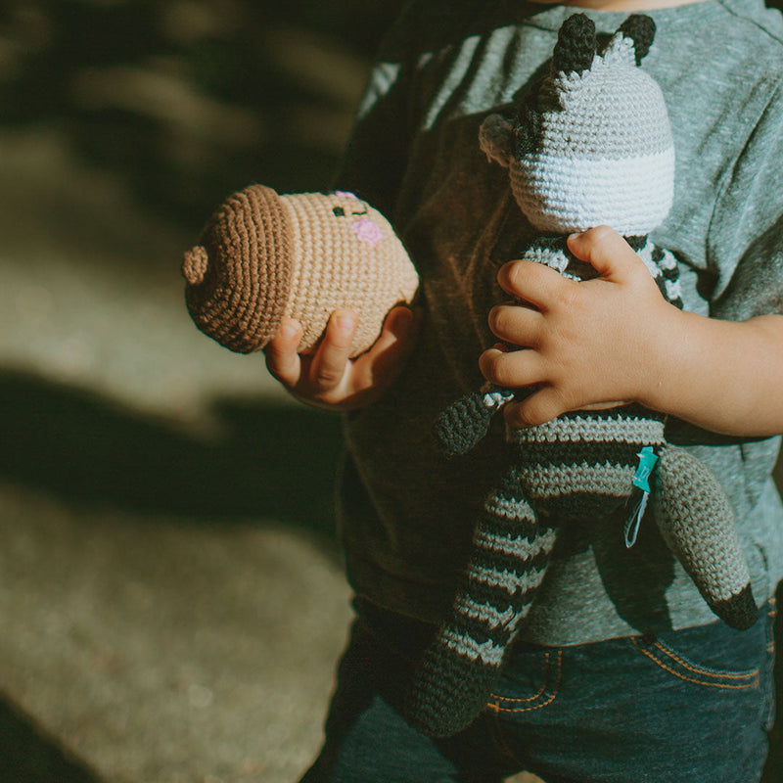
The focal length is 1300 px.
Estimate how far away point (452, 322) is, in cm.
52.3
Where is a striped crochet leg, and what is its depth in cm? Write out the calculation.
Location: (482, 615)
Edge pixels: (433, 734), (529, 503)
Size in the image = √((529 - 433)² + (734 - 503)²) = 250 px
Actual size ≈ 9.1 cm
Depth = focal length · actual size / size in the image = 1300 · 9.1 / 250 = 47.3 cm
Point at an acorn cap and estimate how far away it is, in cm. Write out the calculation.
Location: (241, 271)
Edge pixels: (229, 347), (254, 185)
Size in the image = √((254 - 229)² + (347 - 185)²) = 164 px
Actual size ≈ 6.3 cm
Depth = focal length · actual size / size in the image = 1300 · 6.3 / 164 = 49.9 cm
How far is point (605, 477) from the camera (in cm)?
44.8
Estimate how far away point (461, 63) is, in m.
0.55
